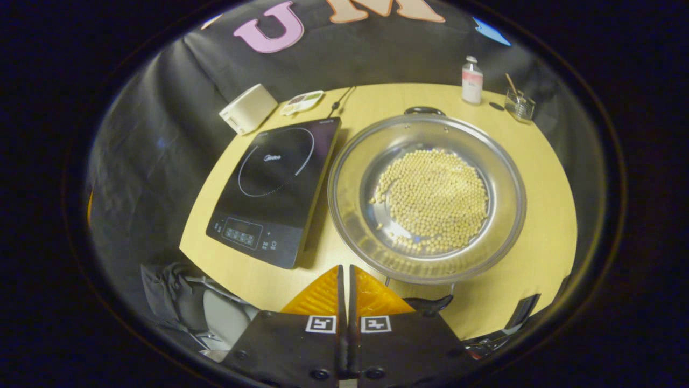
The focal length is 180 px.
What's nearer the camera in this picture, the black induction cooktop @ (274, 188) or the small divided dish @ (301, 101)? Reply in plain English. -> Between the black induction cooktop @ (274, 188) and the small divided dish @ (301, 101), the one more in the foreground is the black induction cooktop.
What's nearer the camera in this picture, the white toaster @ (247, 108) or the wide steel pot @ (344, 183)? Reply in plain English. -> Between the white toaster @ (247, 108) and the wide steel pot @ (344, 183), the one more in the foreground is the wide steel pot.
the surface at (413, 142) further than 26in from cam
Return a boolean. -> False
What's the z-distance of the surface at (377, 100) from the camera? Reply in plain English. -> The z-distance from the camera to the surface at (377, 100) is 44.6cm.
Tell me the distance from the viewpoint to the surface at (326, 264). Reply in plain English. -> From the viewpoint of this photo, the surface at (326, 264) is 24.7cm away.
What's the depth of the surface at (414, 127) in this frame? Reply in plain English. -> From the lens, the surface at (414, 127) is about 24.7cm away.
